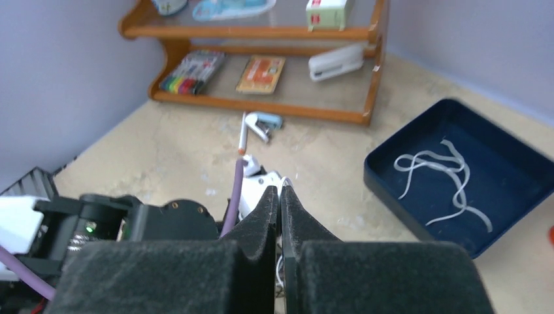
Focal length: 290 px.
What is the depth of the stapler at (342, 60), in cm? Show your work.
Physical size ≈ 10.4 cm
Edges: (309, 70), (363, 54)
Size in pixels = √((363 − 309)² + (70 − 54)²) = 56 px
Depth = focal length × physical size / size in pixels = 290 × 10.4 / 56 = 53.9 cm
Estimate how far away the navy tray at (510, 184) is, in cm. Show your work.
Physical size ≈ 19.2 cm
Edges: (407, 226), (503, 131)
Size in pixels = √((503 − 407)² + (226 − 131)²) = 135 px
Depth = focal length × physical size / size in pixels = 290 × 19.2 / 135 = 41.2 cm
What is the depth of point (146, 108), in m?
0.673
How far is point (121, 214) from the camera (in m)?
0.273
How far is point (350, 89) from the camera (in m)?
0.556
